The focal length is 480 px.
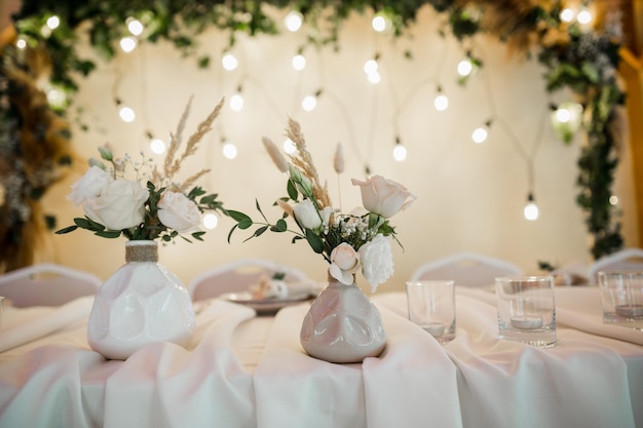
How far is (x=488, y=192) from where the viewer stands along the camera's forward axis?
347cm

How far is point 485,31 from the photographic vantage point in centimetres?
347

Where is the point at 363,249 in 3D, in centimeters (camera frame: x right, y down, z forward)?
(8, 7, 91)

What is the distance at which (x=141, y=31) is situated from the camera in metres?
3.17

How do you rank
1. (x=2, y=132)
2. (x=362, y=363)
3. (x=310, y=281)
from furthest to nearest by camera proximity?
(x=2, y=132)
(x=310, y=281)
(x=362, y=363)

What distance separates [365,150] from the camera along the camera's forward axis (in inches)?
137

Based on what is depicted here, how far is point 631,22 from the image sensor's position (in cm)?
396

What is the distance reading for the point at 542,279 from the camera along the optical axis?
99cm

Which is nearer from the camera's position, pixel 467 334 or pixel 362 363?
pixel 362 363

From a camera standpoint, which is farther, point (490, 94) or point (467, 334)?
point (490, 94)

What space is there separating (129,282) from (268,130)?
254 centimetres

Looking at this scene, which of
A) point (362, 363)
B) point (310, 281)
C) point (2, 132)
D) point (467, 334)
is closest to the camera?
point (362, 363)

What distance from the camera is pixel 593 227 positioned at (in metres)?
3.33

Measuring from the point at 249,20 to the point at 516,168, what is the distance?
2.21 meters

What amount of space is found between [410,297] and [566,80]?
115 inches

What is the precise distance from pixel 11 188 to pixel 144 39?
1.35 meters

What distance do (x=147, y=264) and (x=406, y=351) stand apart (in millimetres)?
590

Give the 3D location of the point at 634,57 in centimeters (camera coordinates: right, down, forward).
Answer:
(254, -127, 386)

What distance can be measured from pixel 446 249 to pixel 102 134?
2597 millimetres

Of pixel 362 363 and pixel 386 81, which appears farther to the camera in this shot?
pixel 386 81

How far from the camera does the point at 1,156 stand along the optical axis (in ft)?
10.2

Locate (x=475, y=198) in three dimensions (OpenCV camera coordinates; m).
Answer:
(1.12, -0.11, 3.47)

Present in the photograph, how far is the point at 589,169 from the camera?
3.38m
